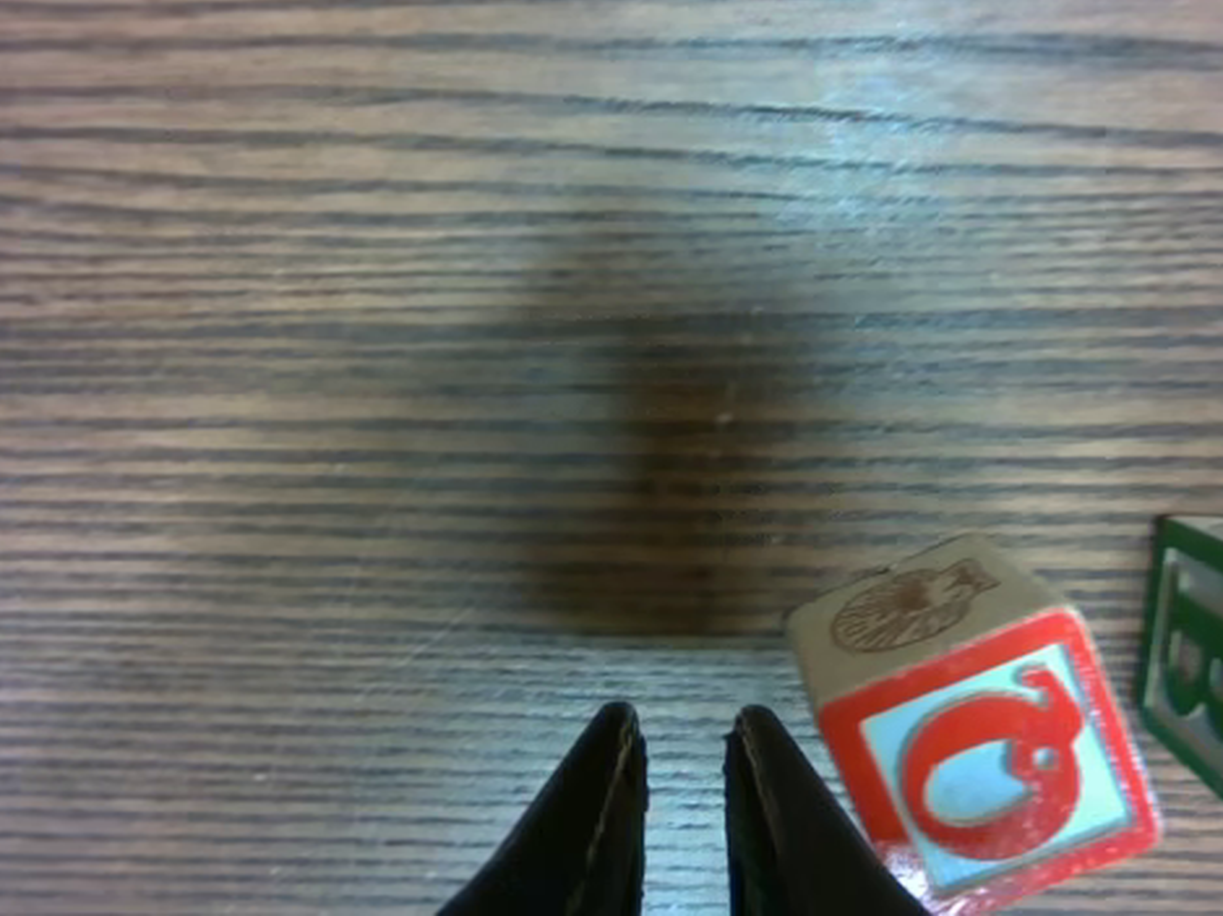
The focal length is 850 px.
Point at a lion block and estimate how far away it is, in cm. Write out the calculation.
Location: (987, 760)
Edge pixels: (845, 780), (1102, 673)
Apparent size = √((1102 - 845)² + (780 - 673)²) = 278 px
Actual size ≈ 2.7 cm
Distance = focal length × actual size / apparent size = 850 × 2.7 / 278 = 8.3 cm
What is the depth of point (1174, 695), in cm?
10.8
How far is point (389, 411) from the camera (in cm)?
11.6
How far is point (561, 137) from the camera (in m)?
0.111
